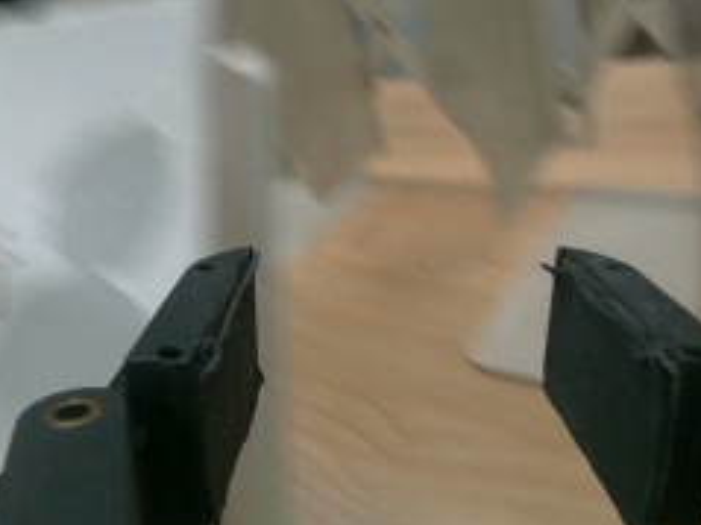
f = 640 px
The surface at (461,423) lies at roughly 23.6 centimeters from the camera.
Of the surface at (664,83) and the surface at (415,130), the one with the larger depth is the surface at (415,130).
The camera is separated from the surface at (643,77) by 41.6 centimeters.
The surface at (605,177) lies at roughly 33.4 centimeters from the camera.
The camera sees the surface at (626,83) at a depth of 41.6 centimeters.
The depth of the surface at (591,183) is 33.3 centimeters.
